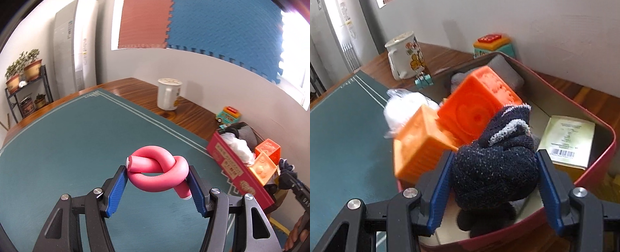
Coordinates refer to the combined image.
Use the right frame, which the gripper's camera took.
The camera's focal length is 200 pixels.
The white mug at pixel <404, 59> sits 44.7 cm from the camera.
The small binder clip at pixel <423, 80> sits 28.9 cm from the camera.
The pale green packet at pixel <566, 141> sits 14.6 cm from the camera.
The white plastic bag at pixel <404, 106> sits 21.7 cm from the camera.
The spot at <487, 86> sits 15.8 cm from the camera.
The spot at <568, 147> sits 14.2 cm from the camera.
